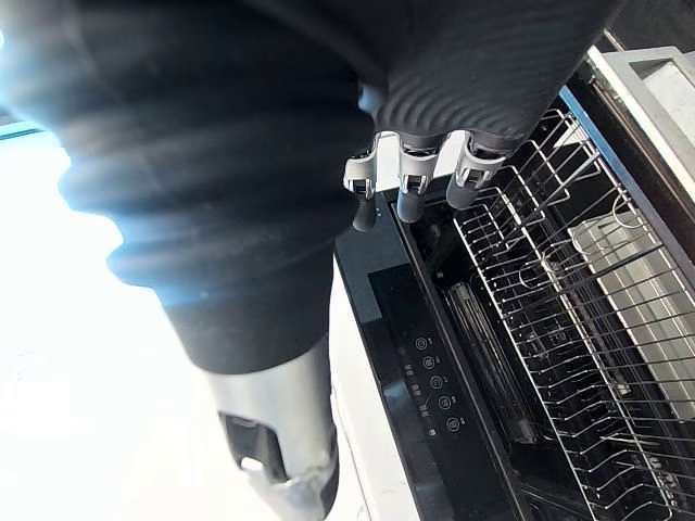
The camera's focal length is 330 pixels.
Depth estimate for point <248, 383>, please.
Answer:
Approx. 2.6 in
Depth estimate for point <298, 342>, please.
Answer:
Approx. 2.6 in
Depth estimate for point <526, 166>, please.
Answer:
Approx. 20.2 in
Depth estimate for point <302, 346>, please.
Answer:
Approx. 2.6 in
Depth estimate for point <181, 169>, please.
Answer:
Approx. 1.8 in
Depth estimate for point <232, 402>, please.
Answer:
Approx. 2.7 in
